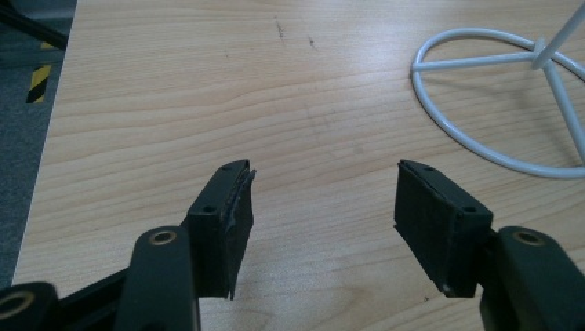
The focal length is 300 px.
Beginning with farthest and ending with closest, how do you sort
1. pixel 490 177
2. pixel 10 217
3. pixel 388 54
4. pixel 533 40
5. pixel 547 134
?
pixel 10 217 > pixel 533 40 > pixel 388 54 > pixel 547 134 > pixel 490 177

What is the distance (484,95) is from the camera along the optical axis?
0.204 meters

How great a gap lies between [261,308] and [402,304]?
6.0 centimetres

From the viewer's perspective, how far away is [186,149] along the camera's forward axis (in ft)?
0.546

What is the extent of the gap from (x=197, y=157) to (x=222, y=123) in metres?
0.027

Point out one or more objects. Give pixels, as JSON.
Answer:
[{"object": "ring", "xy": [497, 104]}]

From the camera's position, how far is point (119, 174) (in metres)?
0.156

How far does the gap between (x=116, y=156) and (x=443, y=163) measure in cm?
18.2

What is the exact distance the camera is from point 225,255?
0.074m

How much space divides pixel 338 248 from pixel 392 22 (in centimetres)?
19.9

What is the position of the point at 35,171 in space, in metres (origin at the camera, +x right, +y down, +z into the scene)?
(-0.721, 0.017, 0.831)

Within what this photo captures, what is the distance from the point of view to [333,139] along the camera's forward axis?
175mm

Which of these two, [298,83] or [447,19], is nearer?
[298,83]

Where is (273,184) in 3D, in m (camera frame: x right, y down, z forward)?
(-0.010, 0.010, 0.158)

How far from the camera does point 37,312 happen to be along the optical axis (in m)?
0.052

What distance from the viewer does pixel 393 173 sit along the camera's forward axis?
6.51 inches

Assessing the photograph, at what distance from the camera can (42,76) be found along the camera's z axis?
1.022 metres

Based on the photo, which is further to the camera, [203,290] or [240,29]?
[240,29]
